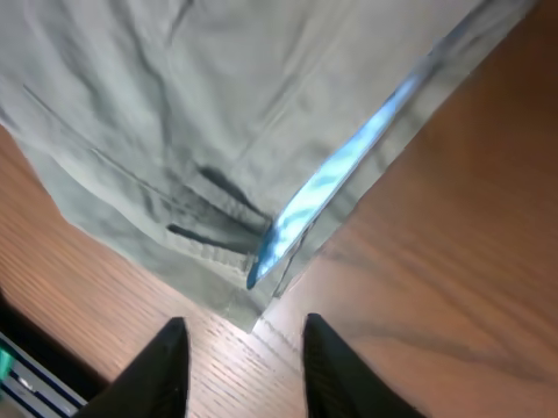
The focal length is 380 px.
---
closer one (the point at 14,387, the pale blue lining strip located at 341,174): the pale blue lining strip located at 341,174
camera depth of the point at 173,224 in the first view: 19.8 centimetres
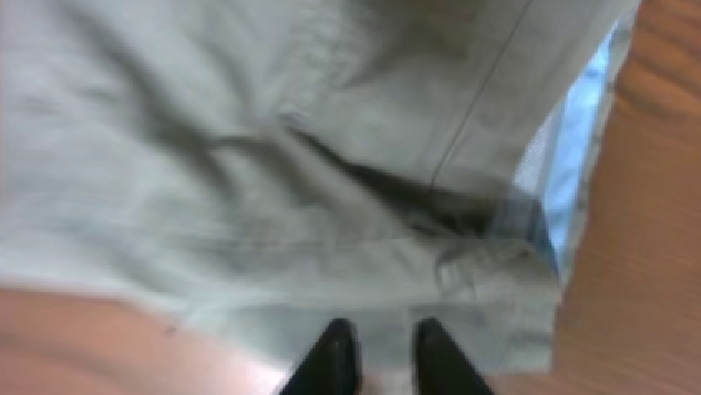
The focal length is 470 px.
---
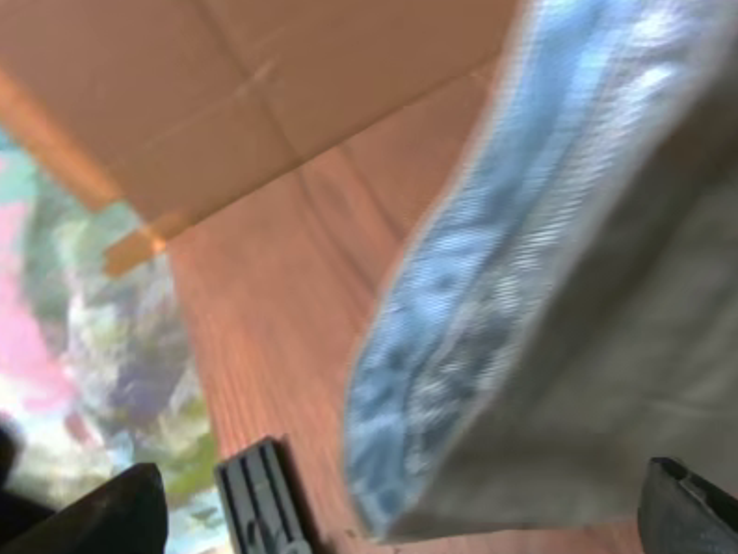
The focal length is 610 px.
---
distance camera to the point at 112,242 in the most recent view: 79.8 centimetres
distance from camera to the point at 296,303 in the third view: 65.9 centimetres
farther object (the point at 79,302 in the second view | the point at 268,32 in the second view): the point at 79,302 in the second view
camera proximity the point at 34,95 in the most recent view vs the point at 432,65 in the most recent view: the point at 34,95 in the most recent view
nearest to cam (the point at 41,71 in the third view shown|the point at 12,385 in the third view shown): the point at 41,71 in the third view shown
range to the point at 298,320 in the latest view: 64.4 centimetres
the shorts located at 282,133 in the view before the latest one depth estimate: 21.6 centimetres
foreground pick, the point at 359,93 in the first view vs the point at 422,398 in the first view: the point at 359,93 in the first view
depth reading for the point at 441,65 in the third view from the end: 19.6 centimetres
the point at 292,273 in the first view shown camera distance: 24.0 centimetres
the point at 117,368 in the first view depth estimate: 28.8 centimetres
